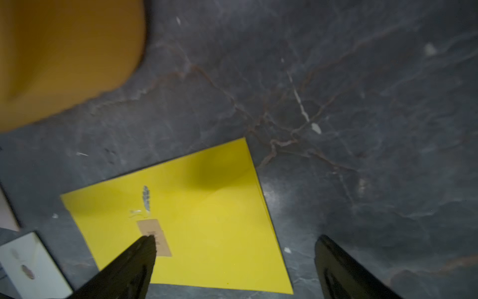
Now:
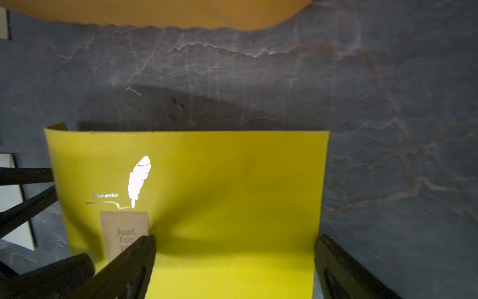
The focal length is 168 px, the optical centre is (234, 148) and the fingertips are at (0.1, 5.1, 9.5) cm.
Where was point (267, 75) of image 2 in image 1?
[149, 108]
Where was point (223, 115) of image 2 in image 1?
[139, 148]
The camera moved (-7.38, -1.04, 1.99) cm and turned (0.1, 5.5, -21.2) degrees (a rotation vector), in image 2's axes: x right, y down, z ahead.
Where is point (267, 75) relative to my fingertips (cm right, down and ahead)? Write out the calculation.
Same point in image 1: (149, 108)
Lens distortion: small
With the camera's turn undone = (149, 108) rotated by (-0.1, -5.5, 21.2) degrees = (150, 74)
Shift in x = 150 − 267 = -117 px
Pixels from centre = 150 − 234 = -84 px
Depth = (focal length × move right − pixels from centre × move ahead) / shift = (168 × (-7.38) − (-84) × 1.99) / (-117) = (-1239.84 − (-167.16)) / (-117) = -1072.68 / (-117) = 9.2 cm
Right of the camera ≈ 1.8 cm
Down from the camera ≈ -3.7 cm
Offset = (right, down, depth) − fingertips = (1.8, -3.7, 9.2) − (0.1, 5.1, 9.5) = (1.7, -8.8, -0.3) cm
Would the fingertips close on that exact spot? no
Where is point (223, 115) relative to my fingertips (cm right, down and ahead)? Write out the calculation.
Same point in image 1: (139, 148)
Lens distortion: small
With the camera's turn undone = (139, 148) rotated by (-0.1, -5.5, 21.2) degrees = (124, 109)
Shift in x = 124 − 223 = -99 px
Pixels from centre = 124 − 234 = -110 px
Depth = (focal length × move right − pixels from centre × move ahead) / shift = (168 × (-7.38) − (-110) × 1.99) / (-99) = (-1239.84 − (-218.9)) / (-99) = -1020.94 / (-99) = 10.3 cm
Right of the camera = (x − centre x) × depth / focal length = (223 − 234) × 10.3 / 168 = -0.7 cm
Down from the camera = (y − centre y) × depth / focal length = (115 − 148) × 10.3 / 168 = -2.0 cm
Offset = (right, down, depth) − fingertips = (-0.7, -2.0, 10.3) − (0.1, 5.1, 9.5) = (-0.8, -7.1, 0.8) cm
Would the fingertips close on that exact spot? no
